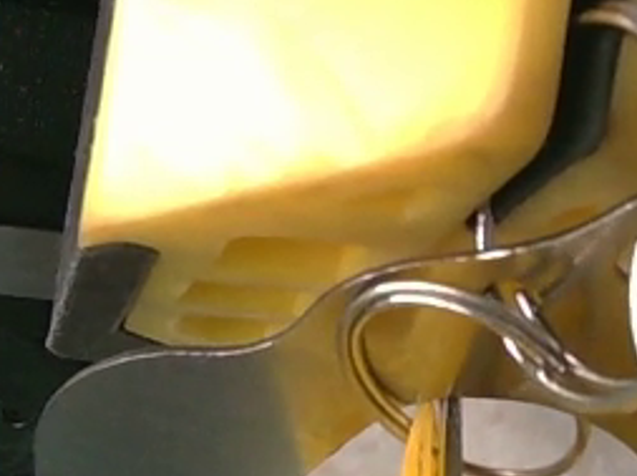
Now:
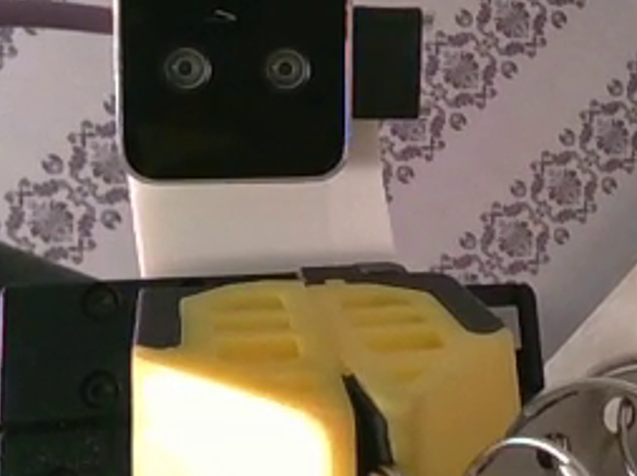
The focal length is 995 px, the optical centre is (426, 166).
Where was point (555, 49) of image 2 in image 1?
out of view
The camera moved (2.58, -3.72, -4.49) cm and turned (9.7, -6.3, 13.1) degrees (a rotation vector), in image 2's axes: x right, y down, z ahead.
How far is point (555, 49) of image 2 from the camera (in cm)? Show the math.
In image 1: out of view, so can't triangulate
Depth by eye ≈ 81.3 cm
